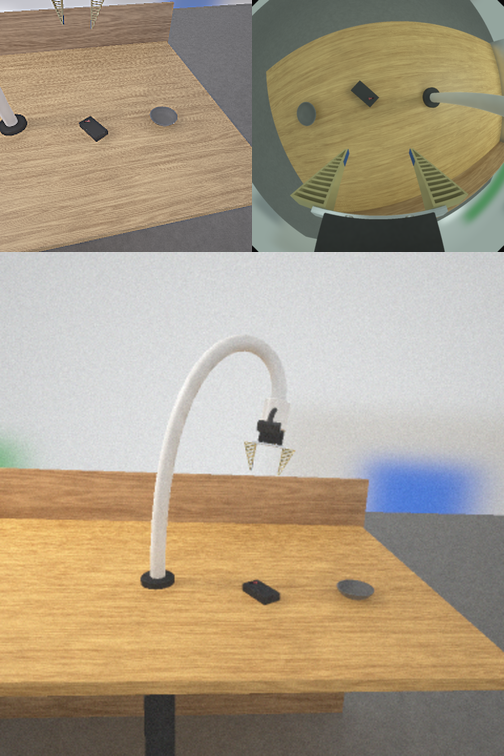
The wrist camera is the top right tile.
The range from the camera to pixel [327, 80] is 0.37 m.
The range from the camera to the bowl seen at [306, 114] is 0.38 m.
The range from the camera to pixel [479, 113] is 0.48 m.
The range from the camera to the box seen at [364, 93] is 0.38 m.
The range from the camera to pixel [324, 112] is 0.40 m.
